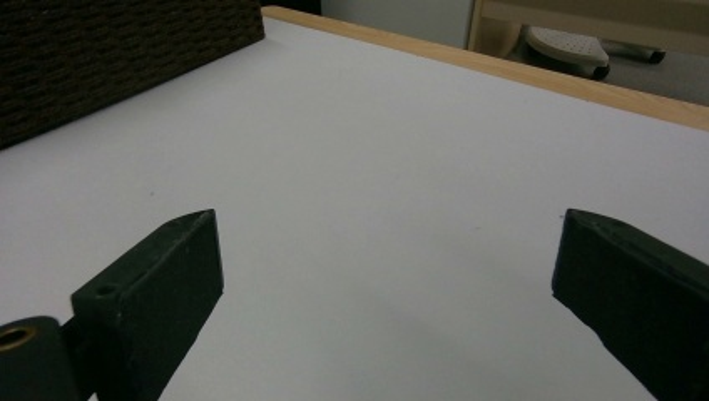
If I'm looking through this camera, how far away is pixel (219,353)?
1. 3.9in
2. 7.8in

2.

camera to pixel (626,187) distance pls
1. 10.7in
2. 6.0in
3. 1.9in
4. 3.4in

1.

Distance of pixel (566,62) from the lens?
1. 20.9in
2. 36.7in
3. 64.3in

3.

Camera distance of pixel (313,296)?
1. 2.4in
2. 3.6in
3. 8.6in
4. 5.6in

3.

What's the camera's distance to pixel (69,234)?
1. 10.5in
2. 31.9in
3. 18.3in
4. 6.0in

1.

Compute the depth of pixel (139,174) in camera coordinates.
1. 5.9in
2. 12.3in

2.

